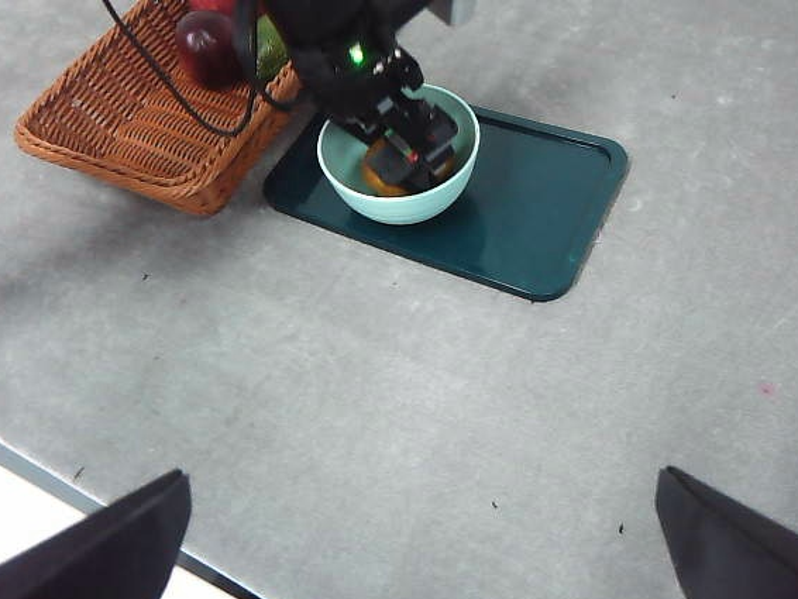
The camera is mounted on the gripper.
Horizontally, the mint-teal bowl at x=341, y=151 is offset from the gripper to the left.
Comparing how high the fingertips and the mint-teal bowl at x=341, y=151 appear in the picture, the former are lower.
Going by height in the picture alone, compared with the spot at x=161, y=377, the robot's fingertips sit lower.
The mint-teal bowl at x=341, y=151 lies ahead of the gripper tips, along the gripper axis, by 40cm.
